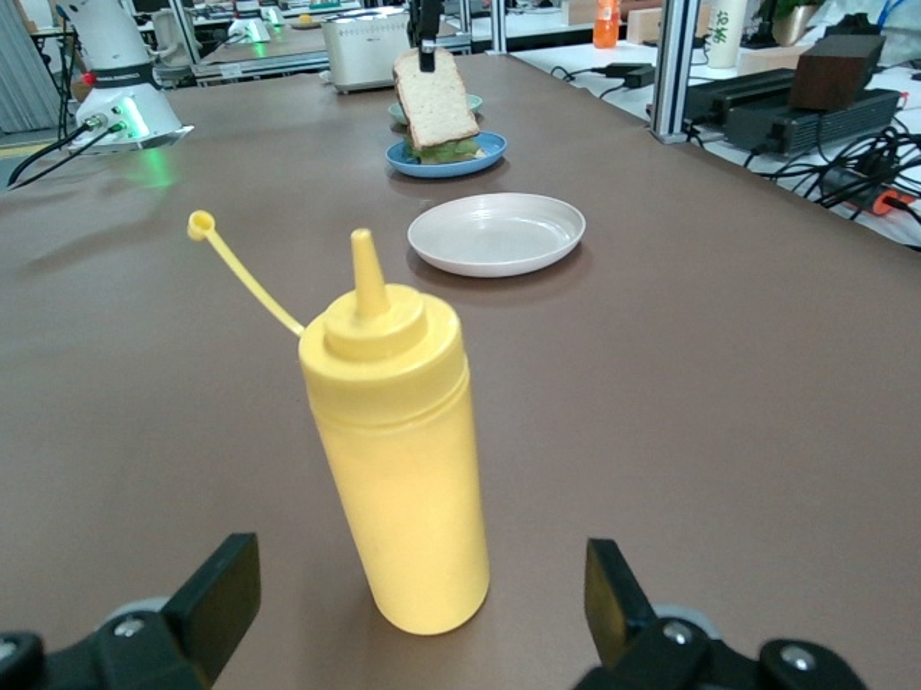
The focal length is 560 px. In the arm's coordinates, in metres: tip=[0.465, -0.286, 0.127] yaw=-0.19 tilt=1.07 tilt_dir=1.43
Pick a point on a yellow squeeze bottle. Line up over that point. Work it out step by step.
Yellow squeeze bottle: at (384, 367)
Spot straight below the gripper: below the picture
Error right in the picture ≈ -0.011 m
Error up in the picture ≈ 0.049 m
Picture right, in the arm's axes = (cos(yaw), sin(yaw)) = (cos(-0.19), sin(-0.19)) = (0.982, -0.189)
Picture up, in the arm's axes = (-sin(yaw), cos(yaw)) = (0.189, 0.982)
Move = error right * picture right + error up * picture up = -0.011 * (0.982, -0.189) + 0.049 * (0.189, 0.982) = (-0.002, 0.050) m
Goal = tip + move = (0.465, -0.286) + (-0.002, 0.050) = (0.463, -0.236) m
Length of the move = sqrt((-0.002)^2 + 0.050^2) = 0.050 m
Lined up already (within 0.02 m)? 0.050 >= 0.02, so no
